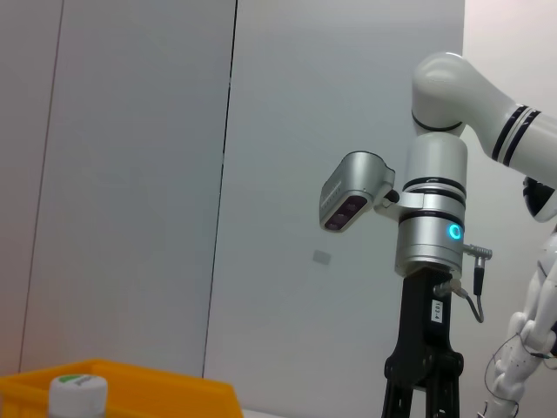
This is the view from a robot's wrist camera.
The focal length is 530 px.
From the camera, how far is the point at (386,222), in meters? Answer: It's roughly 0.853 meters from the lens.
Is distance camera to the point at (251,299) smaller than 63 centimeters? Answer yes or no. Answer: no
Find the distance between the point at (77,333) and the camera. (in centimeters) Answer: 64.5 centimeters from the camera.
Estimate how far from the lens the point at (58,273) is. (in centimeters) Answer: Close to 61.2 centimeters.
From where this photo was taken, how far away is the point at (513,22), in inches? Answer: That's 112.3 inches.
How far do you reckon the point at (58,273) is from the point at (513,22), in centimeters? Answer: Around 292.3 centimeters.
